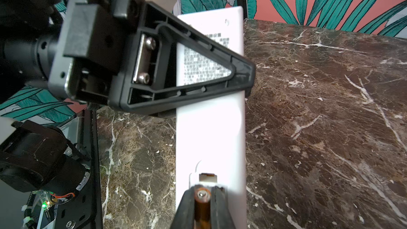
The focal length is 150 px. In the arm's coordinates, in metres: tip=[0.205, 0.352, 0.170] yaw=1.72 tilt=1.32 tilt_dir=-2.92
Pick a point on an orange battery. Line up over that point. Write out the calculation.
Orange battery: pixel (202, 214)
Where the gripper would land: (199, 198)
Error right in the picture ≈ 0.003 m
Error up in the picture ≈ -0.011 m
Picture right, in the arm's axes = (cos(yaw), sin(yaw)) = (cos(1.72), sin(1.72)) = (-0.149, 0.989)
Picture up, in the arm's axes = (-sin(yaw), cos(yaw)) = (-0.989, -0.149)
Move = error right * picture right + error up * picture up = 0.003 * (-0.149, 0.989) + (-0.011) * (-0.989, -0.149) = (0.010, 0.005) m
Goal = tip + move = (0.205, 0.352) + (0.010, 0.005) = (0.215, 0.357) m
Length of the move = sqrt(0.010^2 + 0.005^2) = 0.011 m
Lined up already (within 0.02 m)? 0.011 < 0.02, so yes
